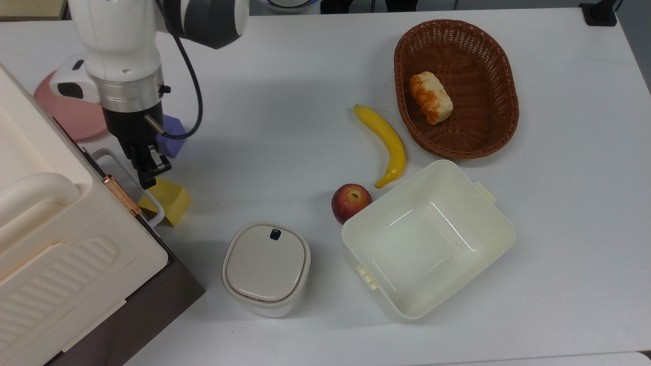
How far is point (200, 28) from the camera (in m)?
0.547
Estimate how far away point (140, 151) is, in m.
0.634
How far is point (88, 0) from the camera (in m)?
0.455
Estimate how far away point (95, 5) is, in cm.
45.7
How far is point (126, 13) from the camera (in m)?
0.472
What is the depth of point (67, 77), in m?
0.545
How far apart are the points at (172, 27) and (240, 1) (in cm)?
9.1
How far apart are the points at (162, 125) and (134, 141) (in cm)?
4.4
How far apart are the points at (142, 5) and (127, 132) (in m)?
0.177
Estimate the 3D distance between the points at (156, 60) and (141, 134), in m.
0.108
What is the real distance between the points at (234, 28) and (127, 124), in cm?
18.4
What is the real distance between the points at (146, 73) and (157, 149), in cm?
12.8
